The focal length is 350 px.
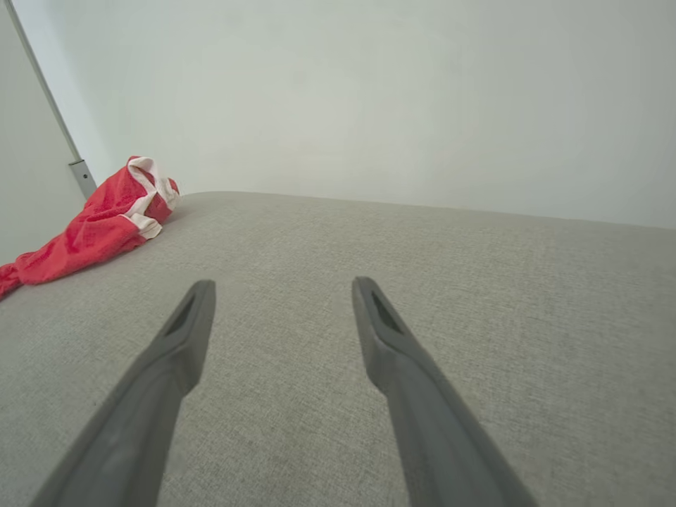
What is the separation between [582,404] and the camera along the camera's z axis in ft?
0.519

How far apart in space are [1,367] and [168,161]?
71.2 centimetres

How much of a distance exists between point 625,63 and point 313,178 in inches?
17.65

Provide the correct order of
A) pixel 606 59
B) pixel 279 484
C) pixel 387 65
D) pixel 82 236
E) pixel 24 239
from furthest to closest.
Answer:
pixel 24 239 → pixel 387 65 → pixel 606 59 → pixel 82 236 → pixel 279 484

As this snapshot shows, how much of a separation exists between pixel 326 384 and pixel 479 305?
109 mm

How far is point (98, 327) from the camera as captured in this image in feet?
0.855

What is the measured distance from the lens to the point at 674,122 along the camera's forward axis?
1.335 feet

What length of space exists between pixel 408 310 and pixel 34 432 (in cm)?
25.4

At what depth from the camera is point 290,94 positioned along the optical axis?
617mm

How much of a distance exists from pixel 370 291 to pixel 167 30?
0.812 m

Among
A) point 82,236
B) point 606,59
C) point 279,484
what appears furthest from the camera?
point 606,59

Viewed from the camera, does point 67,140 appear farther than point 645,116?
Yes

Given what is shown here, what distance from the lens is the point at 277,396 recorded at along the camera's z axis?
181 mm

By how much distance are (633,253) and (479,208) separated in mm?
298

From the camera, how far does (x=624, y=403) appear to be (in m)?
0.156

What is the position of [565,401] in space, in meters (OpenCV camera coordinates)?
(0.103, 0.067, 0.161)

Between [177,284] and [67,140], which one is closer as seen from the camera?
[177,284]

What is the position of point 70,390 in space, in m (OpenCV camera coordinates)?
(-0.184, 0.094, 0.210)

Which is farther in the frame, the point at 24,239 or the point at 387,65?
the point at 24,239

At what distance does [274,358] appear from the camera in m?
0.204

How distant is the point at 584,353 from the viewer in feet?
0.598

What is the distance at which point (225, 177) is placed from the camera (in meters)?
0.785

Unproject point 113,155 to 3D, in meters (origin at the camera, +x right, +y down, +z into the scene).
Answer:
(-0.661, -0.294, 0.968)
